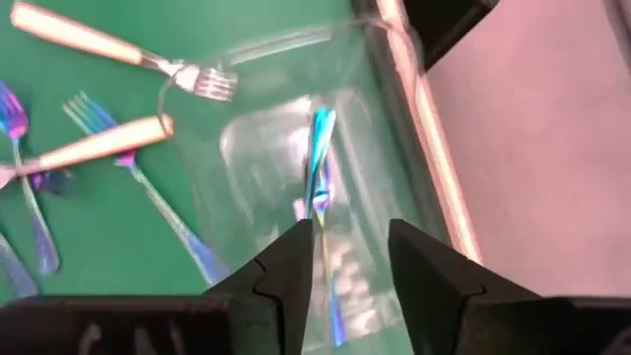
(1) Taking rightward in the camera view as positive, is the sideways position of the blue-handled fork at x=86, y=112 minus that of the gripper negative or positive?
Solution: Negative
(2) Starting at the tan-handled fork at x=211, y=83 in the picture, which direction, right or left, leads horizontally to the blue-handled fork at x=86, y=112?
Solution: Left
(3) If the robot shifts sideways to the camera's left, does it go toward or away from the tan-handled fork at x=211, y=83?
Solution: Toward
